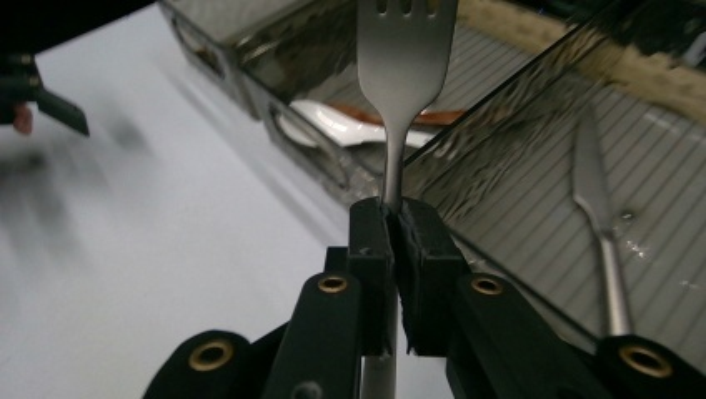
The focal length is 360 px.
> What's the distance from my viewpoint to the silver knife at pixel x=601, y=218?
23 cm
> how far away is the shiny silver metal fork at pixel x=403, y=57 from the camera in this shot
10 cm
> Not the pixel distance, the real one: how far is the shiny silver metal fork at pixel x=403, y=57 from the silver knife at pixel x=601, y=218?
21 cm
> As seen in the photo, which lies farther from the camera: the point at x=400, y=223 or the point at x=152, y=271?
The point at x=152, y=271
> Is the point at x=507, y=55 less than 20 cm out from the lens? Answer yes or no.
No
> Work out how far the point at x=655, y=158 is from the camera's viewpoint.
26 cm
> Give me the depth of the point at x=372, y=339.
8 cm
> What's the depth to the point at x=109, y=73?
41 cm
